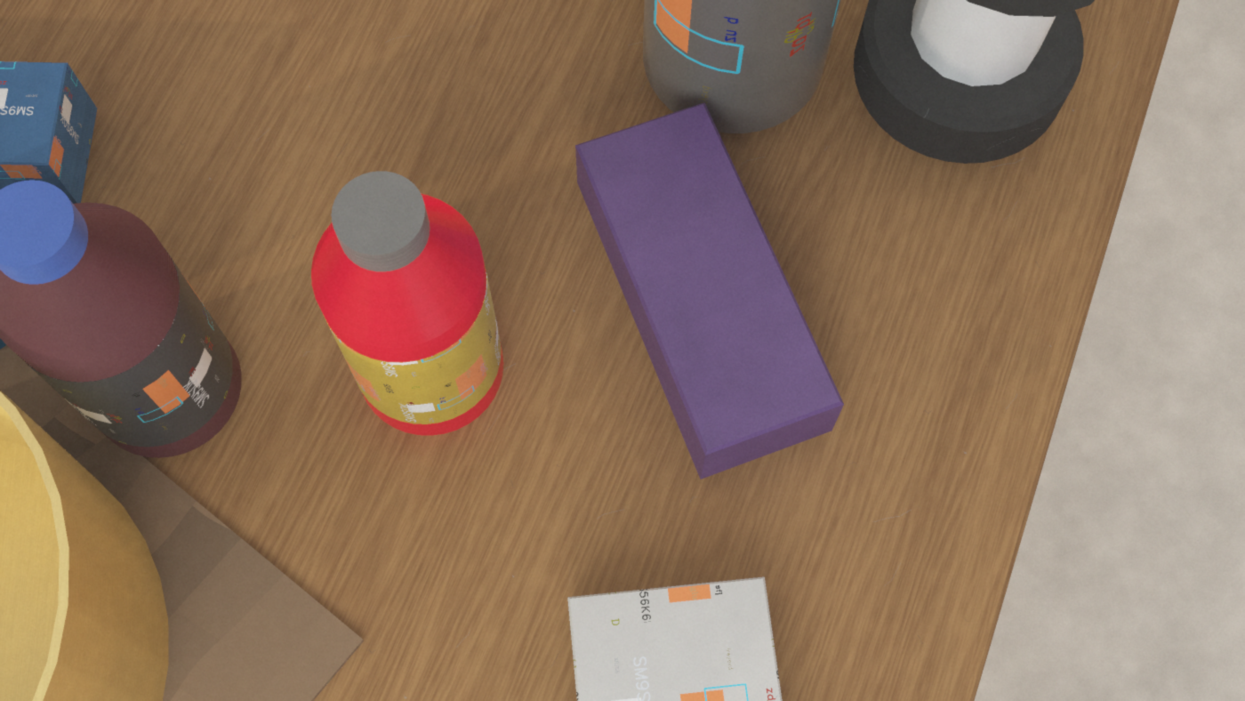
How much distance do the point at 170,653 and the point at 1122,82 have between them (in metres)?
0.472

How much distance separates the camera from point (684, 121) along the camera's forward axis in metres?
0.589

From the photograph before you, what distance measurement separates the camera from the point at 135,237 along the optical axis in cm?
47.9

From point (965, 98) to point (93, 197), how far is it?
0.375 m

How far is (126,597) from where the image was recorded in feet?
1.624

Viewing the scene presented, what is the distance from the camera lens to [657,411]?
1.906 feet

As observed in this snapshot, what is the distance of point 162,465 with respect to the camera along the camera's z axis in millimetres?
572

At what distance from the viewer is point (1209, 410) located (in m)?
1.289

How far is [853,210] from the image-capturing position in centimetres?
61.5

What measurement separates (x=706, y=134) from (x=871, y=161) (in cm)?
8.3

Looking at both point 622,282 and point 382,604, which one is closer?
point 382,604

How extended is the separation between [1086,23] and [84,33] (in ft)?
1.495

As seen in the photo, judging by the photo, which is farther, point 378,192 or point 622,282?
point 622,282

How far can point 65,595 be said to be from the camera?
0.434 m

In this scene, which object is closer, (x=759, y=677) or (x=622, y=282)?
(x=759, y=677)

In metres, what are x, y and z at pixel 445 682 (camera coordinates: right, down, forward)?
(-0.067, 0.126, 0.541)

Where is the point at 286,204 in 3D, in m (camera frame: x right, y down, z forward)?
(-0.145, -0.063, 0.614)
